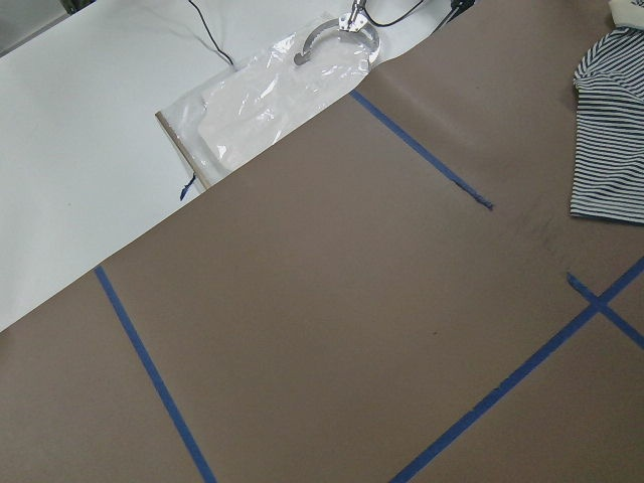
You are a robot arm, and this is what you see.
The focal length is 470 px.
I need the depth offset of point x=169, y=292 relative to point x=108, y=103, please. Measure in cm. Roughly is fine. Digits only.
-31
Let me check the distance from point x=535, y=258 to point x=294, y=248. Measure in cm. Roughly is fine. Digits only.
27
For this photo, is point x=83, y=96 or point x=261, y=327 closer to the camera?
point x=261, y=327
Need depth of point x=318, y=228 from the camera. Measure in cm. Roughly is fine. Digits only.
55
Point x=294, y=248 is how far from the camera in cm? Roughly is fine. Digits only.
55
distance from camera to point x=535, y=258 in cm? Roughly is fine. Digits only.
50
